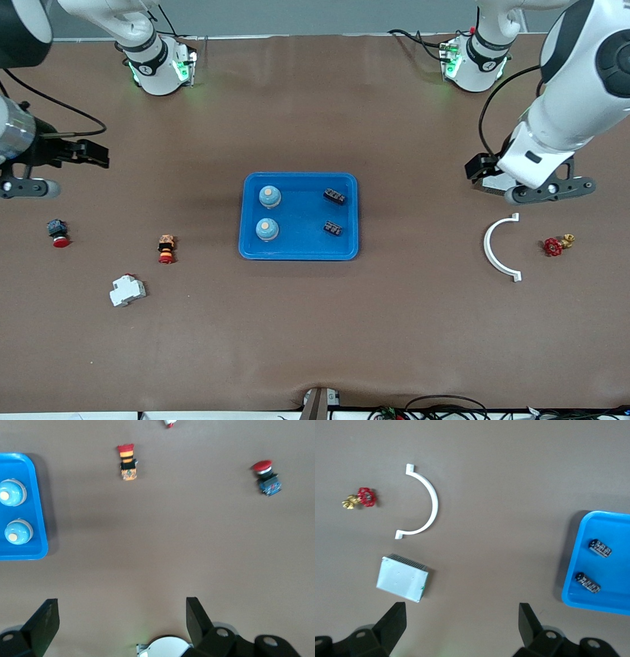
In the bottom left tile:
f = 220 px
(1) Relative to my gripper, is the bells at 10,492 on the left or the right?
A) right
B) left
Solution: B
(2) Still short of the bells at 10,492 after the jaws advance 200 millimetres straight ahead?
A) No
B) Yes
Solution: B
